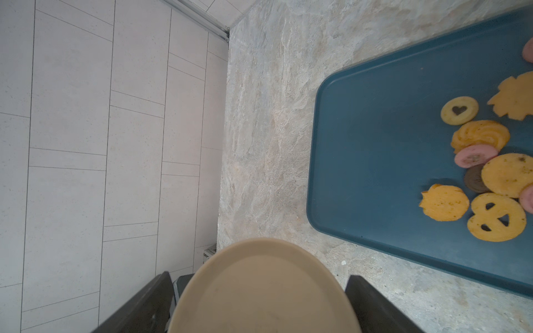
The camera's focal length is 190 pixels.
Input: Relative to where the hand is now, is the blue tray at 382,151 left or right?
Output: Right, judging by the image.
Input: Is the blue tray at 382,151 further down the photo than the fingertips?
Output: No.
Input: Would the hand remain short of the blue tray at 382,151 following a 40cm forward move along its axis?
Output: No.
